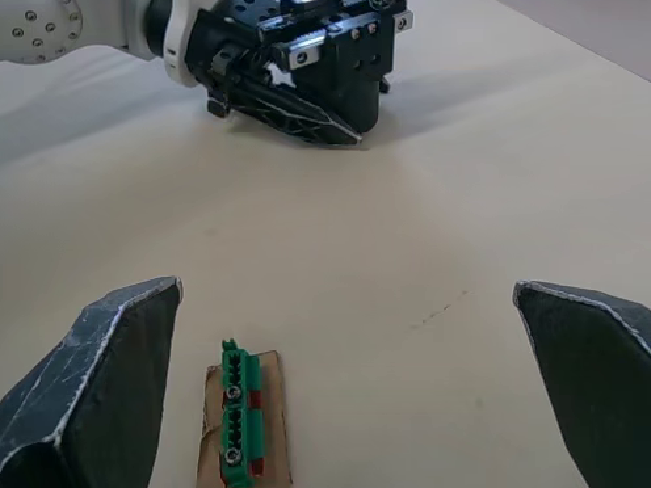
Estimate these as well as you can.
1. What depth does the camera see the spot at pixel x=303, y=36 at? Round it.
26 cm
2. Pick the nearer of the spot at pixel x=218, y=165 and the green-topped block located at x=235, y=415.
the green-topped block located at x=235, y=415
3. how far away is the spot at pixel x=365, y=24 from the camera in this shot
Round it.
25 cm
